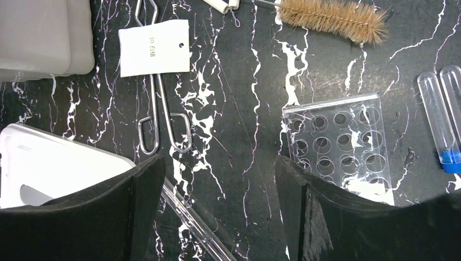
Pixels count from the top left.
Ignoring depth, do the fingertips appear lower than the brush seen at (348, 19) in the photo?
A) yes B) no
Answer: A) yes
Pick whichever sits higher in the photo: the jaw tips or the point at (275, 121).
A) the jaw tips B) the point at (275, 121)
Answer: B) the point at (275, 121)
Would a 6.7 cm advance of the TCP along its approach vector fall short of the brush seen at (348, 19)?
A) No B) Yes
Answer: B) Yes
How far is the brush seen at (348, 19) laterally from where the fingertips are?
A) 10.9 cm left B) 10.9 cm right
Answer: B) 10.9 cm right
